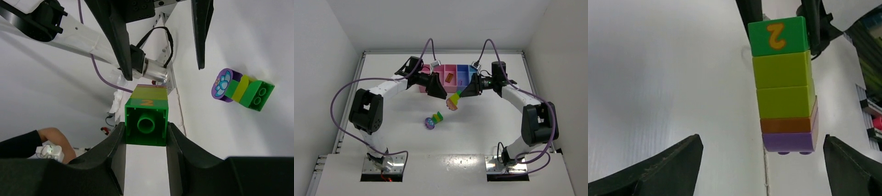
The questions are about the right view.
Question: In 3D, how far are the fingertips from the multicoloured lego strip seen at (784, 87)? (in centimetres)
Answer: 3.5 centimetres

